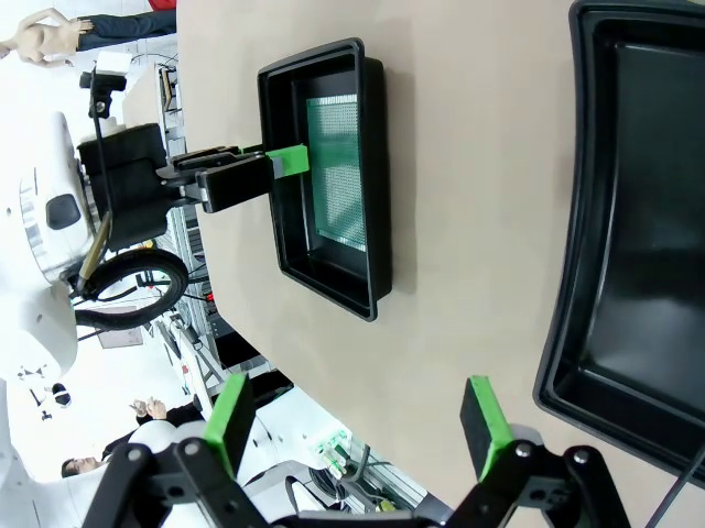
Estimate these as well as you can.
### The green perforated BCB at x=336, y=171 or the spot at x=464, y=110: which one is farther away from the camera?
Between the green perforated BCB at x=336, y=171 and the spot at x=464, y=110, the object deeper in the scene is the green perforated BCB at x=336, y=171.

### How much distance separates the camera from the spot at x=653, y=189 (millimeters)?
Seen from the camera, the spot at x=653, y=189 lies at a depth of 131 mm.

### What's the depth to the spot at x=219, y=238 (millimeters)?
The spot at x=219, y=238 lies at roughly 581 mm from the camera.

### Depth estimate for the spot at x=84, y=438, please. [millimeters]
The spot at x=84, y=438 is at a depth of 2112 mm.

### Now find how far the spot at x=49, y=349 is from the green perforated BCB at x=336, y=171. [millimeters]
Straight-line distance, the green perforated BCB at x=336, y=171 to the spot at x=49, y=349: 262 mm.

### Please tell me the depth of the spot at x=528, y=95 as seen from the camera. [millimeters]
From the viewpoint of this photo, the spot at x=528, y=95 is 168 mm away.

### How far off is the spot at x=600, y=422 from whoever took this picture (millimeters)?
The range from the camera to the spot at x=600, y=422 is 152 mm.

